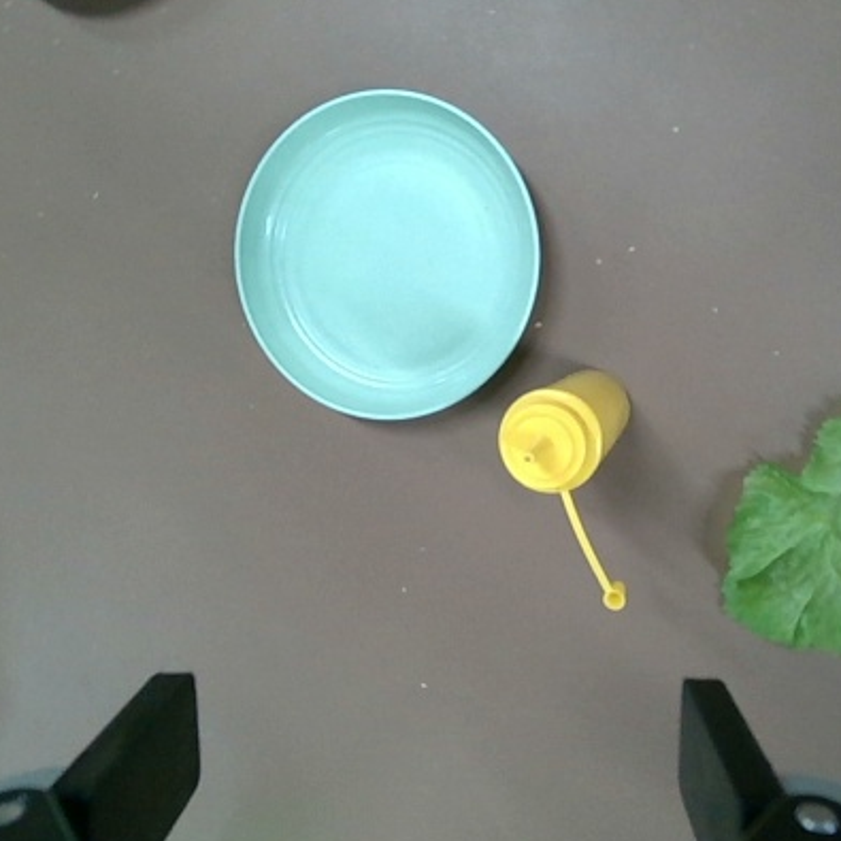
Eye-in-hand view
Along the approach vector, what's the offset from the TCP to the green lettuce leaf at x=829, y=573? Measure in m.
0.303 m.
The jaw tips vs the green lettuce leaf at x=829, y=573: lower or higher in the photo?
Lower.
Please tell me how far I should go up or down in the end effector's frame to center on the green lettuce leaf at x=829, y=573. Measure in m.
Down: 0.078 m.
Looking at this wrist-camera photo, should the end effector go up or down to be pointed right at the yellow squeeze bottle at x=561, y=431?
Up.
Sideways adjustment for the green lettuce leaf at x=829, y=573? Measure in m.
Right: 0.203 m.
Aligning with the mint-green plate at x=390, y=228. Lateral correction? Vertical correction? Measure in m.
Left: 0.056 m and up: 0.124 m.
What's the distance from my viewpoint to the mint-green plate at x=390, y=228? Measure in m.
0.519 m.
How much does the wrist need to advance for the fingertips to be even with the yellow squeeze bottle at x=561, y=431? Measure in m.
0.197 m.
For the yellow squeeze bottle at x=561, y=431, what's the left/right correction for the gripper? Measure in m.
Right: 0.038 m.
